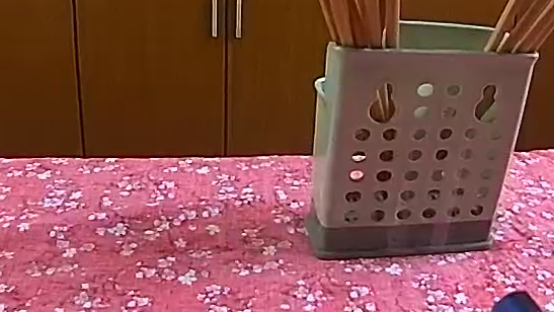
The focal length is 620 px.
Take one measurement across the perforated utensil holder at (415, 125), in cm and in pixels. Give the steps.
Actual size ≈ 15.5 cm
Opposite edges: (413, 253), (430, 23)
Apparent size = √((430 − 413)² + (253 − 23)²) = 231 px
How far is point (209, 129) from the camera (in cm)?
163.4
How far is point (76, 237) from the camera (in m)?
0.41
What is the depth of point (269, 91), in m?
1.61
